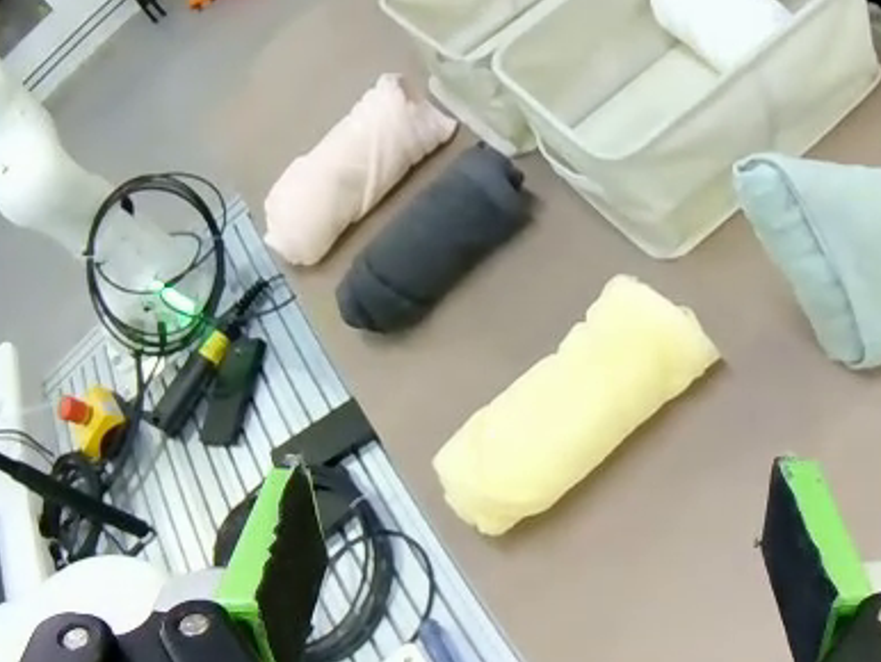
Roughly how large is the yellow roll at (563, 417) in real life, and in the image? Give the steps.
True size ≈ 21.9 cm
Edges: (461, 516), (678, 307)
Size in the image = √((678 − 461)² + (516 − 307)²) = 301 px
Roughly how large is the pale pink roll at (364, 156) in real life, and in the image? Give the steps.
True size ≈ 22.6 cm
Edges: (271, 247), (422, 100)
Size in the image = √((422 − 271)² + (247 − 100)²) = 211 px
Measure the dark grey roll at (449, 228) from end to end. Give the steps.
True size ≈ 21.4 cm
Edges: (347, 322), (517, 167)
Size in the image = √((517 − 347)² + (322 − 167)²) = 230 px
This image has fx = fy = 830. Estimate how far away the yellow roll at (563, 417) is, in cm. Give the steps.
Distance = focal length × true size / size in the image = 830 × 21.9 / 301 = 60.4 cm
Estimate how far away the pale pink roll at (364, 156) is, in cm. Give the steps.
Distance = focal length × true size / size in the image = 830 × 22.6 / 211 = 88.9 cm
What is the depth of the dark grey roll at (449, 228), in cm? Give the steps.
Distance = focal length × true size / size in the image = 830 × 21.4 / 230 = 77.2 cm
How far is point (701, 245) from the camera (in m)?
0.695
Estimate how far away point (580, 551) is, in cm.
58.3
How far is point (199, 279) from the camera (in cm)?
114.1
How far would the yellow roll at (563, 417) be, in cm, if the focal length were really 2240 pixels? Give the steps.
Distance = focal length × true size / size in the image = 2240 × 21.9 / 301 = 163.0 cm
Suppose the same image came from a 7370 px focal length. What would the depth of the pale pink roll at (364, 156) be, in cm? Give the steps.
Distance = focal length × true size / size in the image = 7370 × 22.6 / 211 = 789.4 cm
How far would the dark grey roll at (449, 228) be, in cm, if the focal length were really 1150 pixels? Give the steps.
Distance = focal length × true size / size in the image = 1150 × 21.4 / 230 = 107.0 cm
